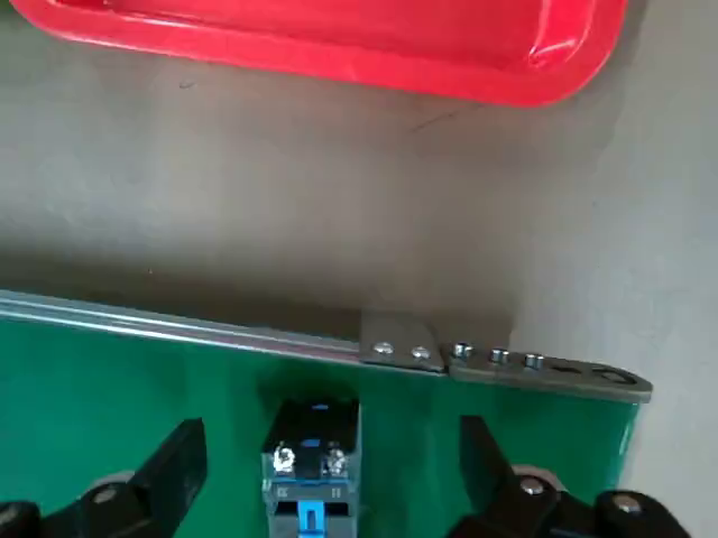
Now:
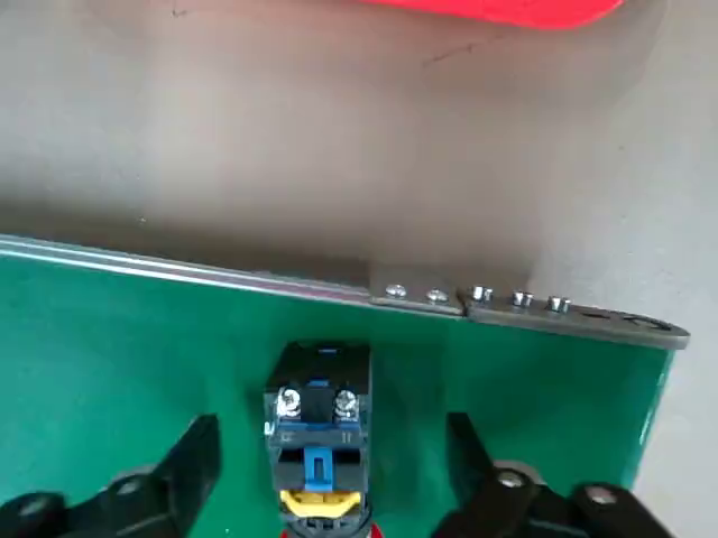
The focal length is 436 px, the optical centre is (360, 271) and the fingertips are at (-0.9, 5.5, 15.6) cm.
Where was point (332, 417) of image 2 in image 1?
[323, 473]
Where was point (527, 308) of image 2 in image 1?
[504, 365]
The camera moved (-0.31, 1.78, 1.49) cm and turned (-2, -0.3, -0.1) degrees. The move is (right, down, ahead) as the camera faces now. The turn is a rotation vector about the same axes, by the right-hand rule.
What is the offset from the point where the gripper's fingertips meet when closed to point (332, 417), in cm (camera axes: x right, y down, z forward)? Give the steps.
In image 1: (323, 473)
Lens distortion: small
With the camera's turn undone = (323, 473) rotated by (2, 0.3, 0.1) degrees = (326, 455)
Shift in y = 455 - 417 = 38 px
Pixels from centre = 455 - 271 = 184 px
Depth = (focal length * move down - pixels from centre * move ahead) / shift = (436 * 1.78 - 184 * 1.49) / 38 = (776.08 - 274.16) / 38 = 501.92 / 38 = 13.2 cm
Right of the camera = (x - centre x) * depth / focal length = (332 - 360) * 13.2 / 436 = -0.8 cm
Down from the camera = (y - centre y) * depth / focal length = (417 - 271) * 13.2 / 436 = 4.4 cm
Offset = (right, down, depth) - fingertips = (-0.8, 4.4, 13.2) - (-0.9, 5.5, 15.6) = (0.1, -1.1, -2.4) cm
Between the fingers? maybe
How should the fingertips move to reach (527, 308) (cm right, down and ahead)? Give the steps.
In image 1: (504, 365)
Lens distortion: small
With the camera's turn undone = (504, 365) rotated by (2, 0.3, 0.1) degrees = (505, 350)
Shift in y = 350 - 308 = 42 px
Pixels from centre = 350 - 271 = 79 px
Depth = (focal length * move down - pixels from centre * move ahead) / shift = (436 * 1.78 - 79 * 1.49) / 42 = (776.08 - 117.71) / 42 = 658.37 / 42 = 15.7 cm
Right of the camera = (x - centre x) * depth / focal length = (527 - 360) * 15.7 / 436 = 6.0 cm
Down from the camera = (y - centre y) * depth / focal length = (308 - 271) * 15.7 / 436 = 1.3 cm
Offset = (right, down, depth) - fingertips = (6.0, 1.3, 15.7) - (-0.9, 5.5, 15.6) = (6.9, -4.2, 0.1) cm
Between the fingers? no
